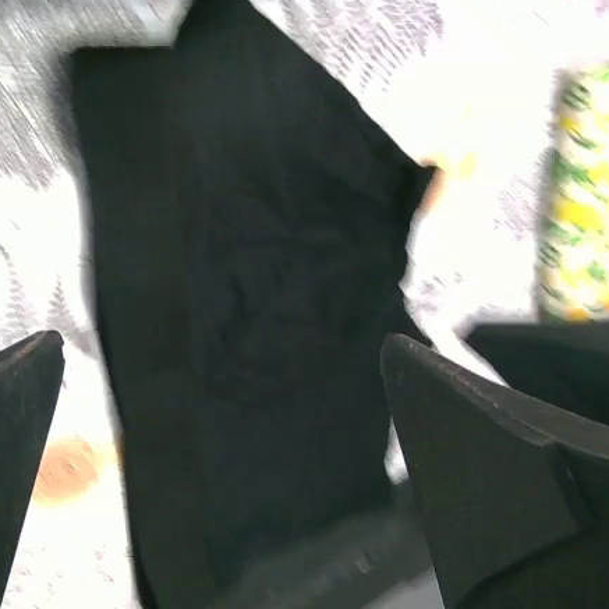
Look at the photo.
Would you say the black fabric located at (x=254, y=204) is less than 70 millimeters from the gripper's fingertips?
Nope
